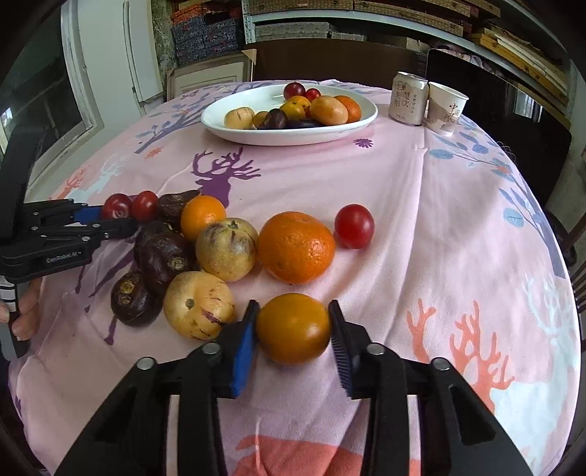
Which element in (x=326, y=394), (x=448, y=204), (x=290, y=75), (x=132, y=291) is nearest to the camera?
(x=326, y=394)

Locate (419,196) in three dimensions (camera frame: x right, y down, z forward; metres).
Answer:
(0.118, -0.051, 0.187)

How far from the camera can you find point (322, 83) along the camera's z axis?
43.5 centimetres

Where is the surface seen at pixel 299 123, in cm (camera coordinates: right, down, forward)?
(0.5, -13.3, 21.3)

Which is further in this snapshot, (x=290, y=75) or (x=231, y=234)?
(x=290, y=75)

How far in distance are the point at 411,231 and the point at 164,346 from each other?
19.6 centimetres

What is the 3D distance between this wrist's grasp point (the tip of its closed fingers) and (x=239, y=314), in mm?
35

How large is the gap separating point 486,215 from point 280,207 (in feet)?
0.662

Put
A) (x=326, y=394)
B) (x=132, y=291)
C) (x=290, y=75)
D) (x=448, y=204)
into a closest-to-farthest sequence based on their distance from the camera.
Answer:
1. (x=326, y=394)
2. (x=132, y=291)
3. (x=448, y=204)
4. (x=290, y=75)

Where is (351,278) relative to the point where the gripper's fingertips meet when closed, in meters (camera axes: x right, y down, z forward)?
(0.035, -0.018, 0.012)

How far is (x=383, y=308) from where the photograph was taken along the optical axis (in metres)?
0.125

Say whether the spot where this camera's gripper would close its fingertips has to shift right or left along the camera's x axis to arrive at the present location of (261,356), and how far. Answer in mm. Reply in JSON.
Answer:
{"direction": "left", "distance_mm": 19}

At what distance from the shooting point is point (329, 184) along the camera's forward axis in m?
0.201

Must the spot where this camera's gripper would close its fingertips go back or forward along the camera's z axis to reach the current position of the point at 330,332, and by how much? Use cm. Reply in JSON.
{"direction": "back", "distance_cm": 2.5}

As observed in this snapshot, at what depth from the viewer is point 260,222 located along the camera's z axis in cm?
17.6

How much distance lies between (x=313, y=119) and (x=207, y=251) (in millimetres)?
184

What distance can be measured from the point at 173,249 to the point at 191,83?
1443mm

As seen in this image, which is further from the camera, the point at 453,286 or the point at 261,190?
the point at 261,190

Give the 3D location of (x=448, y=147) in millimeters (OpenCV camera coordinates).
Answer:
(228, -151, 252)

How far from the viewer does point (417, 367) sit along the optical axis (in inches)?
2.77

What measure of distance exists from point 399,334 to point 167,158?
1.063 ft

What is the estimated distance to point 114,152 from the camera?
309 millimetres

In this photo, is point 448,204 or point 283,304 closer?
point 283,304

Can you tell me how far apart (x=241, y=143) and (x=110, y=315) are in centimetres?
22.6

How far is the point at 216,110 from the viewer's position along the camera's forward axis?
294mm

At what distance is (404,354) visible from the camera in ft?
0.351

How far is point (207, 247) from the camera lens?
0.121 metres
